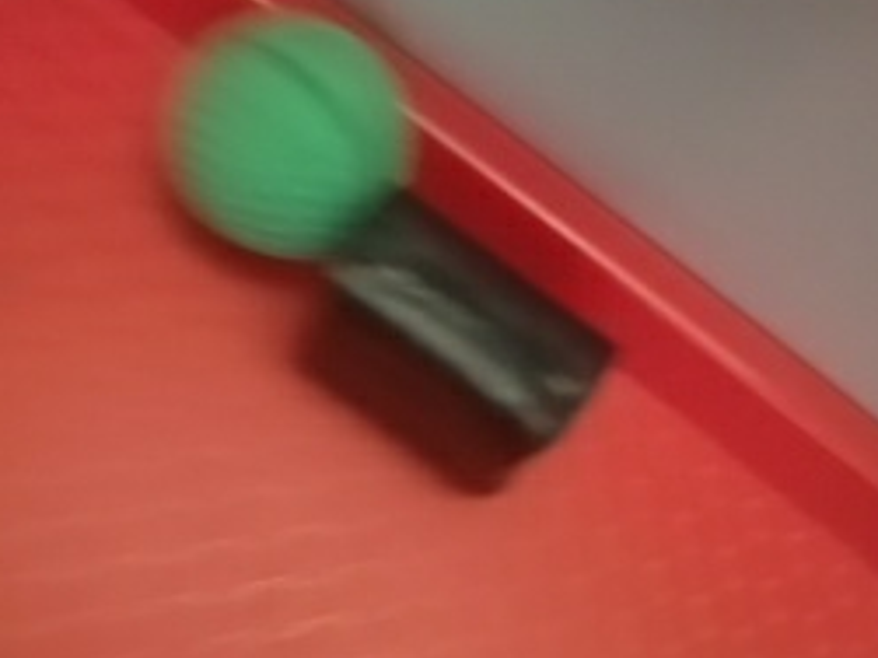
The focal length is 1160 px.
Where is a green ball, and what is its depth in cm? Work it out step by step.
Pixel: (292, 120)
Opposite edges: (199, 216), (370, 46)
Apparent size = sqrt((370 - 199)**2 + (216 - 46)**2) = 241 px
Real size ~ 4.1 cm
Distance = focal length * real size / apparent size = 1160 * 4.1 / 241 = 19.7 cm
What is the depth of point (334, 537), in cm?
20.0
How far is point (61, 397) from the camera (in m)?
0.192
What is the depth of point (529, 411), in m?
0.186
